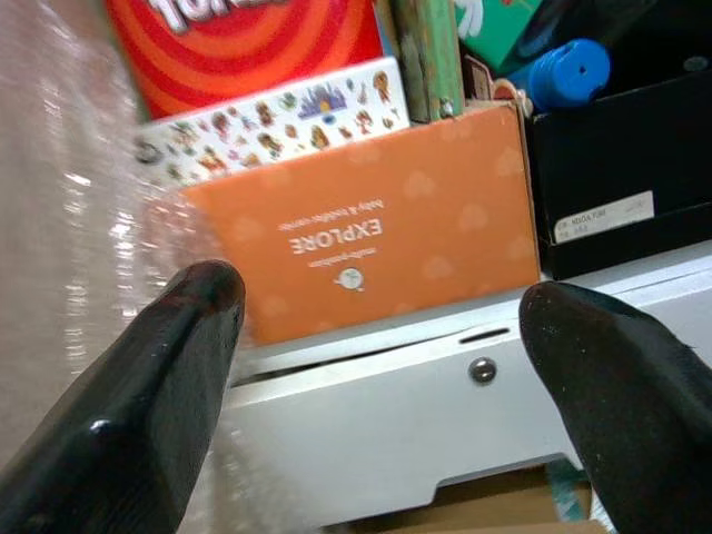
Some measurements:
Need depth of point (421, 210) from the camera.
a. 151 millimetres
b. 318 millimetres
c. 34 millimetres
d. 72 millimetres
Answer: b
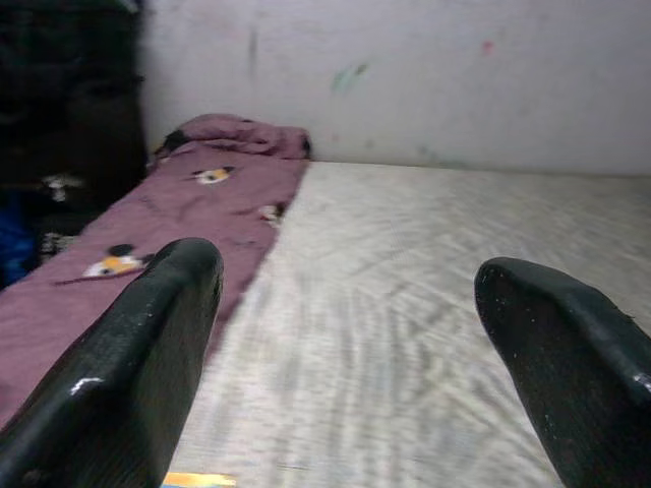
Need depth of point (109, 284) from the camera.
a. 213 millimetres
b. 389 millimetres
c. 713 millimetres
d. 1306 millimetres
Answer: c
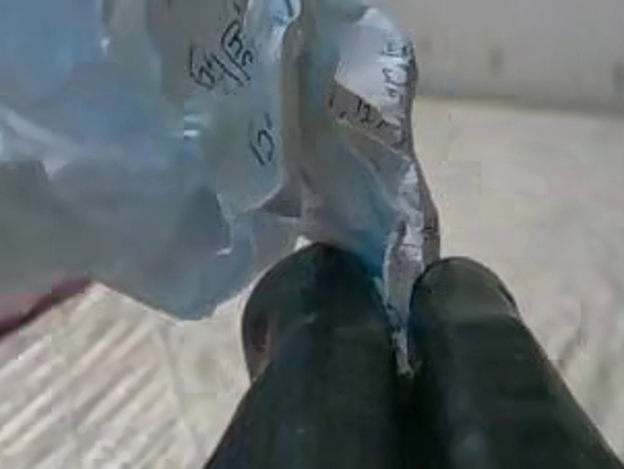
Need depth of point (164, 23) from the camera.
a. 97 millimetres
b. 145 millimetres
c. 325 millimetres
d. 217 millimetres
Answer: a
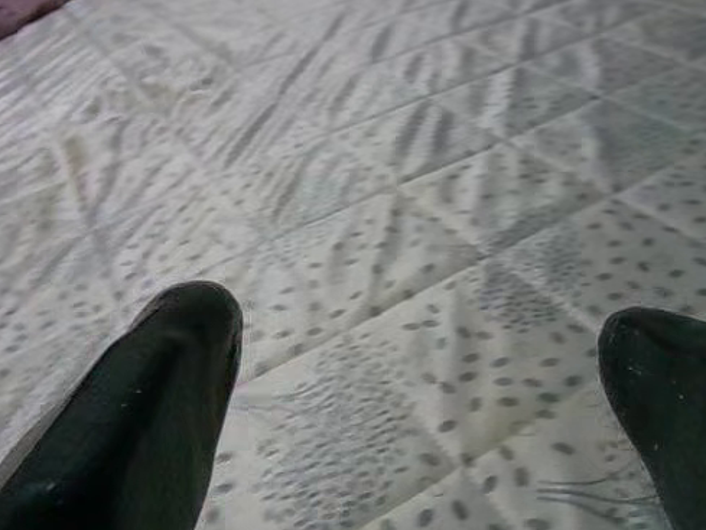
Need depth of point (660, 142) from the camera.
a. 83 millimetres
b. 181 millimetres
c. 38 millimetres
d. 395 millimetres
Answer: d
